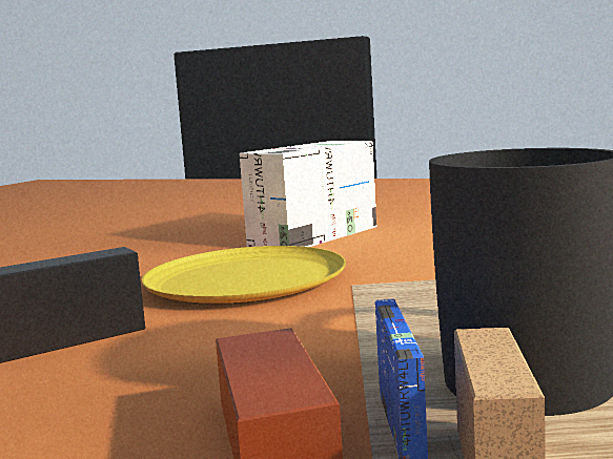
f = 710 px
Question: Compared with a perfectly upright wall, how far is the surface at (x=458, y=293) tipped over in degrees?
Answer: 2 degrees.

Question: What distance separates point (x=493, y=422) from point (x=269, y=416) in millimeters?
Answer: 72 millimeters.

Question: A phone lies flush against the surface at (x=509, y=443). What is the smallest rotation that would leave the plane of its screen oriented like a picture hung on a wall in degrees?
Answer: 0 degrees.

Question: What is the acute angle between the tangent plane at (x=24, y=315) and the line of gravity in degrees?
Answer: 0 degrees.

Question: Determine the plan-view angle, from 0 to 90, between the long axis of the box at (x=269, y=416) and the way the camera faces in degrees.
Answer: 11 degrees.

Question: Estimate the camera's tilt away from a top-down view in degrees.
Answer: 79 degrees.

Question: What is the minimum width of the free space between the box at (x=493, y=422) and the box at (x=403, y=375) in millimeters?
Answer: 13 millimeters.

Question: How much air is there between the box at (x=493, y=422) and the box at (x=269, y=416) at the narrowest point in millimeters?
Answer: 42 millimeters.

